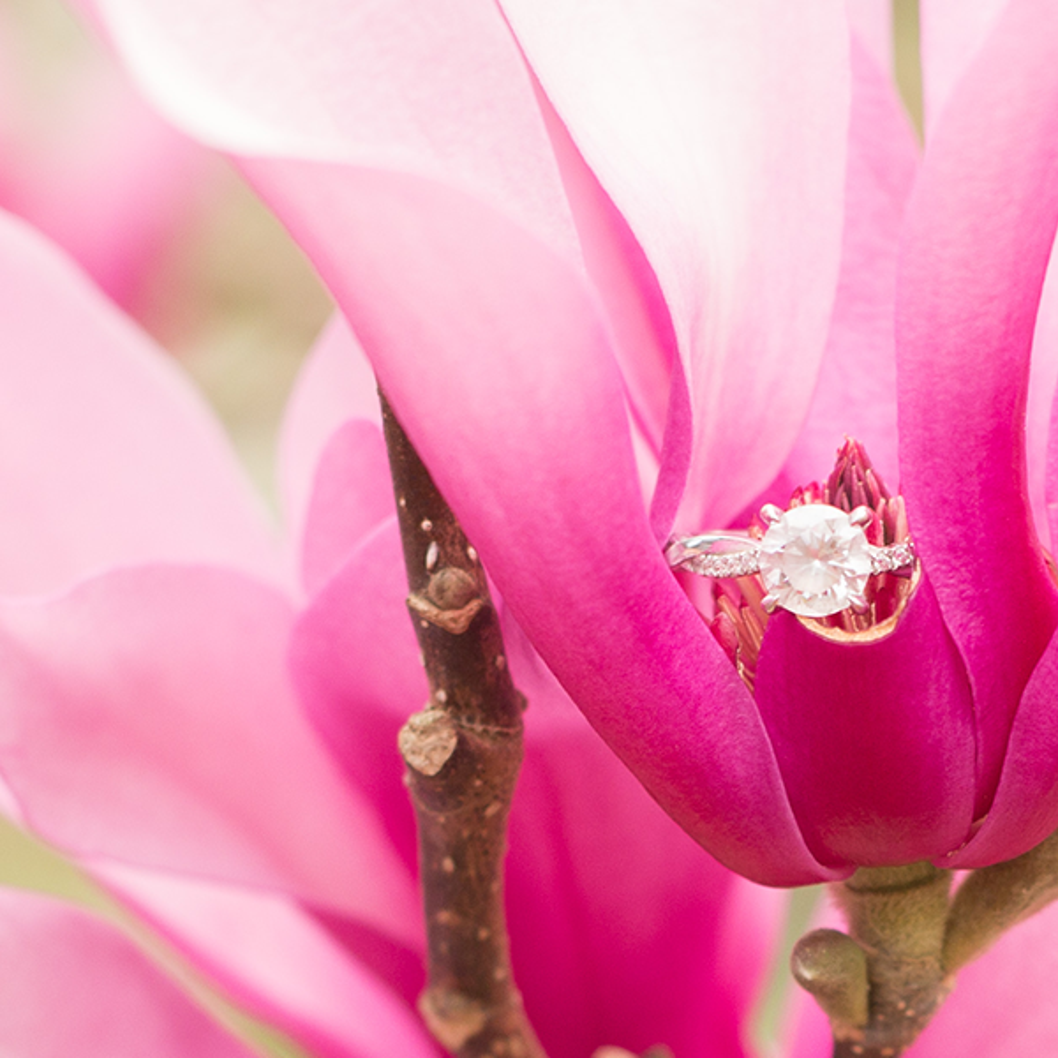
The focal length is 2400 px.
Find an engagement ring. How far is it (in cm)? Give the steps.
Pixel: (797, 558)
Edge pixels: (665, 552), (914, 561)
Size in pixels = √((914 - 665)² + (561 - 552)²) = 249 px
Physical size ≈ 2.0 cm
Depth = focal length · physical size / size in pixels = 2400 · 2.0 / 249 = 19.3 cm
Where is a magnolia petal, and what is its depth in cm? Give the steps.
Pixel: (549, 485)
Edge pixels: (364, 173), (782, 882)
Size in pixels = √((782 - 364)² + (882 - 173)²) = 823 px
Physical size ≈ 5.8 cm
Depth = focal length · physical size / size in pixels = 2400 · 5.8 / 823 = 16.9 cm
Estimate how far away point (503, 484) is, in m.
0.169
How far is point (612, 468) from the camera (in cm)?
17.1
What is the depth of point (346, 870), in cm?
23.7
